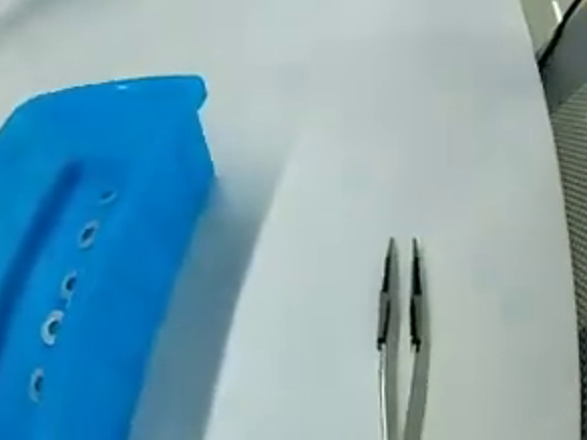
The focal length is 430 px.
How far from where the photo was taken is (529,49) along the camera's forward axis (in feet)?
0.86

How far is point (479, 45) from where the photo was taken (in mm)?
266

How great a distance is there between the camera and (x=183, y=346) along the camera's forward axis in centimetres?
15.9

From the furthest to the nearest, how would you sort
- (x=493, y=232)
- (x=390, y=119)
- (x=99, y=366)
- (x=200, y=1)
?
(x=200, y=1)
(x=390, y=119)
(x=493, y=232)
(x=99, y=366)

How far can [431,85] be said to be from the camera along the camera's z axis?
0.24 metres

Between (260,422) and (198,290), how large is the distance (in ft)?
0.20

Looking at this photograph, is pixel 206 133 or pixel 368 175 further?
pixel 206 133

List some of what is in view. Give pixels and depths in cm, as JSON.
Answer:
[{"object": "white table", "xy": [334, 39], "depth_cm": 28.1}, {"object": "blue container", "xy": [141, 205], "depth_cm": 14.5}]

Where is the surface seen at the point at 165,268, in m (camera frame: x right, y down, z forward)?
(-0.052, 0.018, 0.167)

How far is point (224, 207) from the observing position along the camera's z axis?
0.20 meters

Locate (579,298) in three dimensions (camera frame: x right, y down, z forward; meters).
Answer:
(0.134, 0.033, 0.165)

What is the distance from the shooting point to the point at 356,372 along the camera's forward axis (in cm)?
14.3

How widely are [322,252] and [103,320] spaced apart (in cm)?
9.2

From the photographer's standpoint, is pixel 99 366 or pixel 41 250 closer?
pixel 99 366

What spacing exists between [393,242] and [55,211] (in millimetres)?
182

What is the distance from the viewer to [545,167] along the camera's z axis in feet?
0.62

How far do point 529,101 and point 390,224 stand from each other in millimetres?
133

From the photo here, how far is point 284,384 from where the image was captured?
0.475 feet
